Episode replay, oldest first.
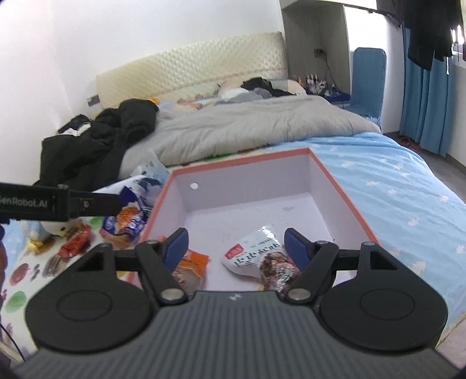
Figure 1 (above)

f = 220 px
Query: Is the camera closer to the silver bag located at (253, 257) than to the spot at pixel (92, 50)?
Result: Yes
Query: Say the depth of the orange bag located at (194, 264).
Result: 0.333 m
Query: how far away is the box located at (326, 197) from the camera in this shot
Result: 0.372 m
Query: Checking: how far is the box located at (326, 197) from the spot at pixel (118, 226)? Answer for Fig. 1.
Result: 0.423 m
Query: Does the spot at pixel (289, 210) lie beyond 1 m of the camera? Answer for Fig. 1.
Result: No
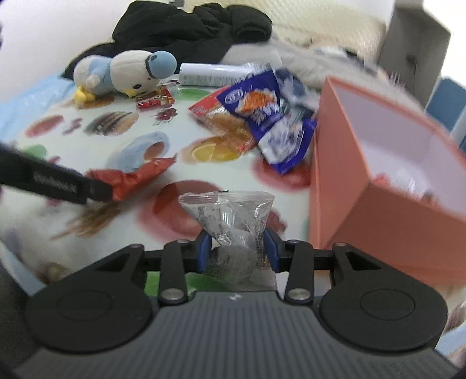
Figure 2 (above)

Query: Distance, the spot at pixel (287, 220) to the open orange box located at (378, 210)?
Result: 0.127 m
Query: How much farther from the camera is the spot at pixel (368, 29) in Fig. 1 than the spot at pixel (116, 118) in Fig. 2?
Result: 0.837 m
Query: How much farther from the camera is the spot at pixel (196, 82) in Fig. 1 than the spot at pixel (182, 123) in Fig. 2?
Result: 1.369 m
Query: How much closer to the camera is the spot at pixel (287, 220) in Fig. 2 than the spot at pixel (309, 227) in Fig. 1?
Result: 0.153 m
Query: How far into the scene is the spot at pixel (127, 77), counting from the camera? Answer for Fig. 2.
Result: 0.381 m
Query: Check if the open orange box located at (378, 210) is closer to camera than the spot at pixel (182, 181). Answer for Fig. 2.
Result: Yes
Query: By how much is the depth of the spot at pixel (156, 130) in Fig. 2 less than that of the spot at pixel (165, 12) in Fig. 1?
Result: 1.099 m
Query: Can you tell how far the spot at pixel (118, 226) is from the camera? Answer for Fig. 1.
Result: 0.405 m
